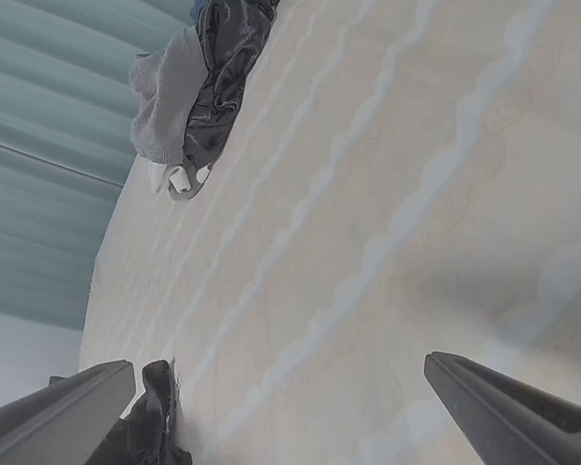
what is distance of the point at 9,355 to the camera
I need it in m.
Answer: 1.900
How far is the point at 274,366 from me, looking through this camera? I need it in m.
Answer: 0.215
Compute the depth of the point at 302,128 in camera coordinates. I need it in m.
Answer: 0.261
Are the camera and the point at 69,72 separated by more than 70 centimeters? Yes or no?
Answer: Yes
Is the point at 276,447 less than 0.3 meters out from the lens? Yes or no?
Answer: Yes
